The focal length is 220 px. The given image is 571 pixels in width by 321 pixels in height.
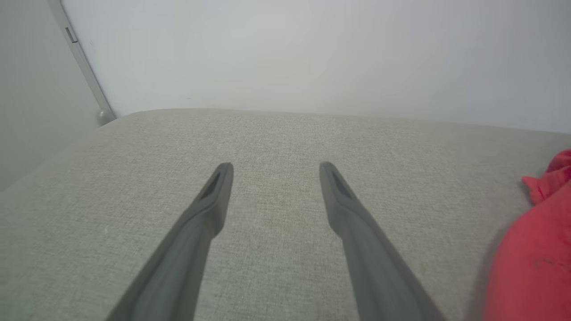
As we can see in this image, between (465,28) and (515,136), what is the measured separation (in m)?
0.257

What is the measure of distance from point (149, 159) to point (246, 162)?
0.387ft

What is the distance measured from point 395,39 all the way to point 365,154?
337 millimetres

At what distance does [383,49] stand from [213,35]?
0.382 m

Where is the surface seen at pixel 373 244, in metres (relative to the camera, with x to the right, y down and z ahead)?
(0.027, 0.027, 0.064)

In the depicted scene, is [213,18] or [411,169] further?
[213,18]

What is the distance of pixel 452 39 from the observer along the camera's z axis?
0.431 m

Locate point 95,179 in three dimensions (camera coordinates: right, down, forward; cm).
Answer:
(-20.6, 2.8, 23.2)

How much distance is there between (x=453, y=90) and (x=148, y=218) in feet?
2.042

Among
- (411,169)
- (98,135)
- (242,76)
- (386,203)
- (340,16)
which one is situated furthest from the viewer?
(242,76)

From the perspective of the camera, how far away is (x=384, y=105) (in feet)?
1.750

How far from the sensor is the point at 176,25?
499 mm

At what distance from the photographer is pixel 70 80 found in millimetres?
543

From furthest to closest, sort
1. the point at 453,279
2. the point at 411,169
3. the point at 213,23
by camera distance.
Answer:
the point at 213,23 → the point at 411,169 → the point at 453,279

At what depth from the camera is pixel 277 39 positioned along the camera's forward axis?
0.484 metres

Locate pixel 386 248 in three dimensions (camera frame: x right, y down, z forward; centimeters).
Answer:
(3.0, 2.8, 6.2)

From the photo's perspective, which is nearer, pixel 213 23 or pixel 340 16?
pixel 340 16

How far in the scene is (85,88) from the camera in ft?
1.919

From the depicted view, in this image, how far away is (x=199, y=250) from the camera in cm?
6.7

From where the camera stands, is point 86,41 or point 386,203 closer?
point 386,203

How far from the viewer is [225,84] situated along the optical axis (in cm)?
56.8

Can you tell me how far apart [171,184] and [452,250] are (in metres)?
0.250

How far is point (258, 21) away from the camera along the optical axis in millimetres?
470
